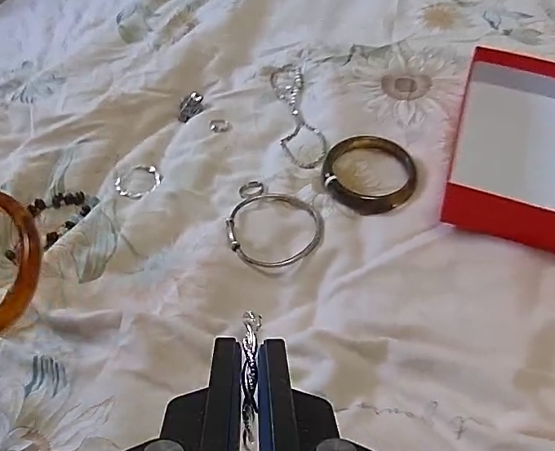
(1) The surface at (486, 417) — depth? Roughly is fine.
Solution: 24 centimeters
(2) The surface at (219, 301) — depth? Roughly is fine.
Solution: 33 centimeters
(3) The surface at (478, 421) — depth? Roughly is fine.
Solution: 24 centimeters
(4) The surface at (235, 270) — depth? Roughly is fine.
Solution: 35 centimeters
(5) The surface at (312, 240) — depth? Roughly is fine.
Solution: 36 centimeters
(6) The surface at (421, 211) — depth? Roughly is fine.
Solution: 37 centimeters
